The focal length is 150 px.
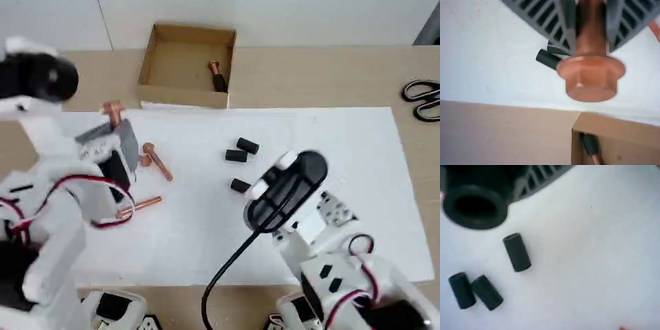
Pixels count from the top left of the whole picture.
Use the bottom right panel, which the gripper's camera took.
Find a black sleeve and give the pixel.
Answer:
[517,252]

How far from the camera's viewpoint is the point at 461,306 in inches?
9.65

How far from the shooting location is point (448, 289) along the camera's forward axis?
0.263 m

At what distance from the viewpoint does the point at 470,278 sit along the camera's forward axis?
278 millimetres
